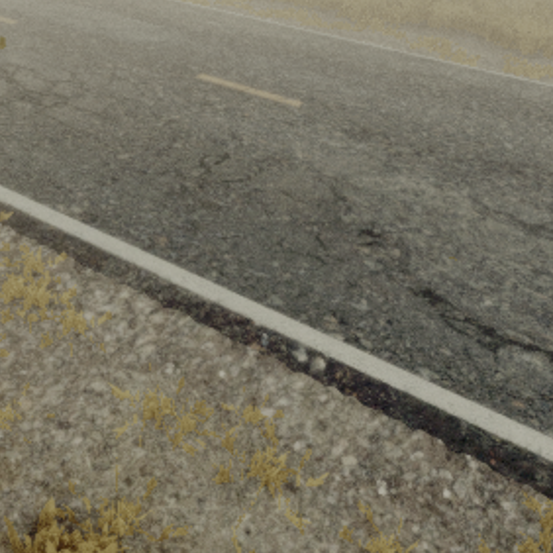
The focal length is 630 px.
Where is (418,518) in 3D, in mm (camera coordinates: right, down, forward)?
(746, 1293, 4086)

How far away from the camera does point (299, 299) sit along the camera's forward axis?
5100 mm

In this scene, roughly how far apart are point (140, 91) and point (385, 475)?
17.5ft

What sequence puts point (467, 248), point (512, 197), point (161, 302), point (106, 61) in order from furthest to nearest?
point (106, 61)
point (512, 197)
point (467, 248)
point (161, 302)

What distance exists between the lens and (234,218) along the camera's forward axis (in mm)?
5747

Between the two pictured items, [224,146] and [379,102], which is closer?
[224,146]

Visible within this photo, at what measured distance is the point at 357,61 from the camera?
9.62 metres

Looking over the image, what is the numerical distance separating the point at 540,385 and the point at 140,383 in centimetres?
269

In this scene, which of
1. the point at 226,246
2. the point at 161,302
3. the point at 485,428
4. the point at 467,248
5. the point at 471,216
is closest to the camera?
the point at 485,428

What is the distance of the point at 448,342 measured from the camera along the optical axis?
500 centimetres

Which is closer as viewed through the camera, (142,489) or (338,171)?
(142,489)

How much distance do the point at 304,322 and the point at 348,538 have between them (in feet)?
4.89

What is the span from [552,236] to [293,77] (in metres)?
4.00

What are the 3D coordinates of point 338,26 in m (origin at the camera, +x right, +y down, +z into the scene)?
(1.21, -4.87, 11.86)

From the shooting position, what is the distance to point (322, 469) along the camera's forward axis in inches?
166

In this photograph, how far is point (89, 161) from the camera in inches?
242

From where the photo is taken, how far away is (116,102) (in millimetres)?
7207

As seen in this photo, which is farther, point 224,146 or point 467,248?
point 224,146

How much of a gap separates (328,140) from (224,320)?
311cm

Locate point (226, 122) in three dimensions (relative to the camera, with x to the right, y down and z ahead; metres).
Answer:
(-0.58, -1.81, 7.17)

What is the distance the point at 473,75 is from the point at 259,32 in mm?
3447

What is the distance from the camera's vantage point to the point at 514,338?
5.13 meters

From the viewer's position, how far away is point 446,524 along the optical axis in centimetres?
409
